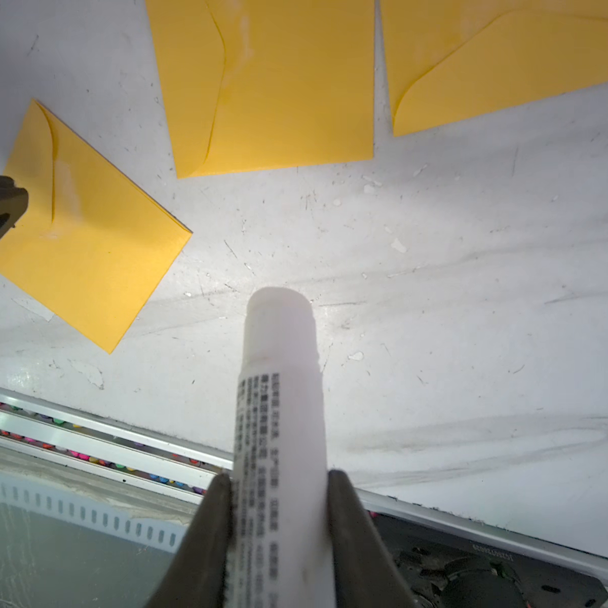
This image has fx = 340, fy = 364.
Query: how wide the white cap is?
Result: 2.1 cm
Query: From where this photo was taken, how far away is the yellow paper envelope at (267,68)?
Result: 17.3 cm
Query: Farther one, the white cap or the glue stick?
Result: the white cap
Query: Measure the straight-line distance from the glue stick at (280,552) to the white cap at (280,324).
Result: 5.1 cm
